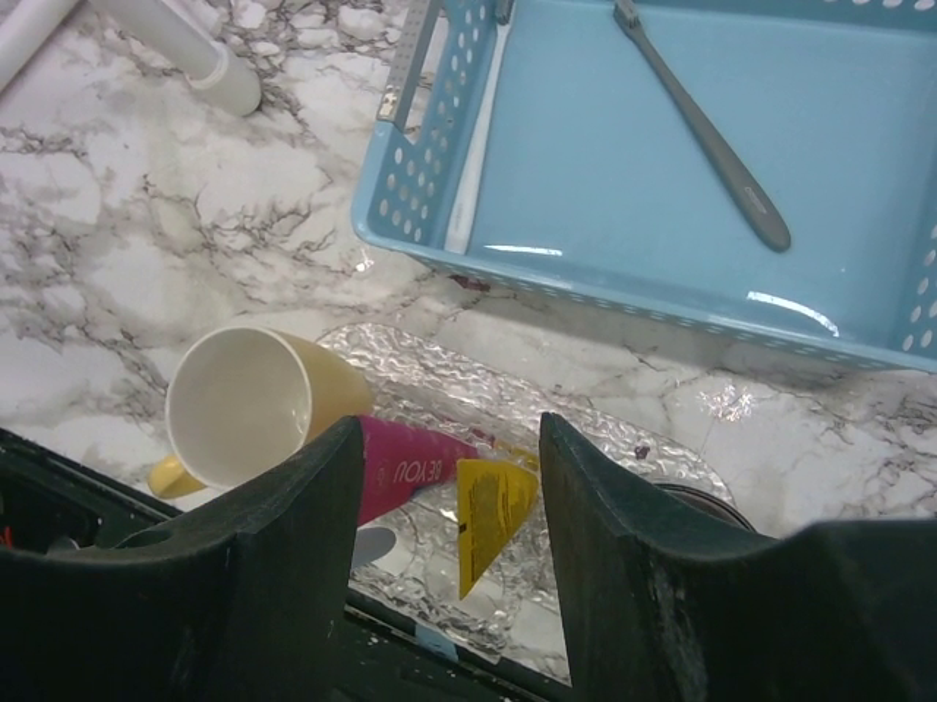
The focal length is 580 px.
> Name the object, the yellow tube at [491, 514] or the pink tube at [419, 465], that is closer to the gripper's fingertips.
the yellow tube
> Relative to the grey toothbrush at [706, 127], tell me if the pink tube at [419, 465] is right or left in the image.
left
> In the wrist camera image, does the grey toothbrush at [706, 127] need to be moved right or left to be at the blue basket at [439, 221]?
left
> In the image, should the grey toothbrush at [706, 127] move up or down to reach the yellow tube at [491, 514]?
down
> with the pink tube at [419, 465] as reference, is the blue basket at [439, 221] up or down in the image
up
